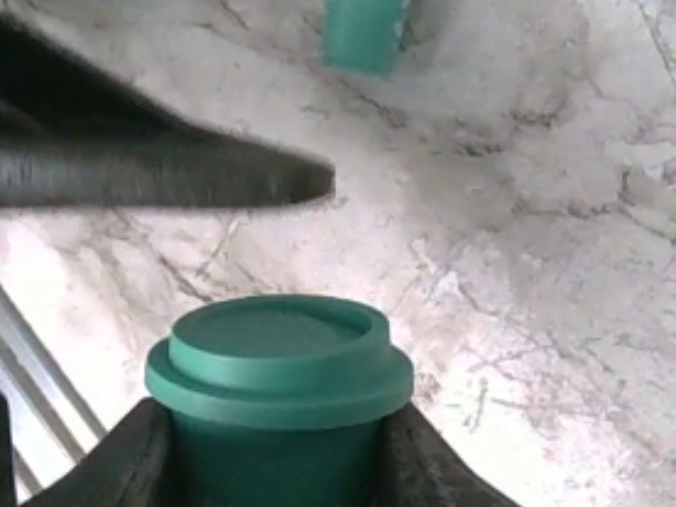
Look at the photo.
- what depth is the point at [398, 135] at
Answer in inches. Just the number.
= 13.4
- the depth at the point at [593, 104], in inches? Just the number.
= 12.3
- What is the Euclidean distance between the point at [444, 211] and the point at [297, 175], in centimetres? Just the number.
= 21.1
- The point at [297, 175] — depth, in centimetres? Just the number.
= 12.6
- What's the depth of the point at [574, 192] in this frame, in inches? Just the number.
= 12.4
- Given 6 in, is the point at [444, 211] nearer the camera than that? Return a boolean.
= False
